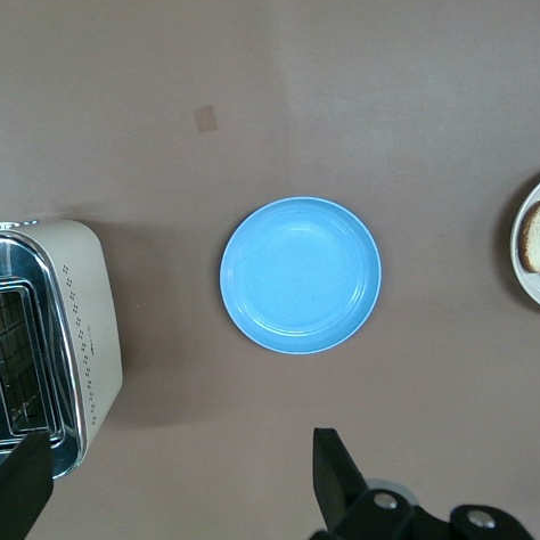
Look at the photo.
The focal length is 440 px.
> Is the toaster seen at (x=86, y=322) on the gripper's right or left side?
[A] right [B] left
[B]
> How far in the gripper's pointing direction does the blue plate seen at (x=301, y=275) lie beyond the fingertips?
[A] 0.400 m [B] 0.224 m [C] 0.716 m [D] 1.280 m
[A]
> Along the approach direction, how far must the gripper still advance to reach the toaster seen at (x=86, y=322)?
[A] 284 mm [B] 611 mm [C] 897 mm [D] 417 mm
[A]
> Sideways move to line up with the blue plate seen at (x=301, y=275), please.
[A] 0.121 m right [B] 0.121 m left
[A]
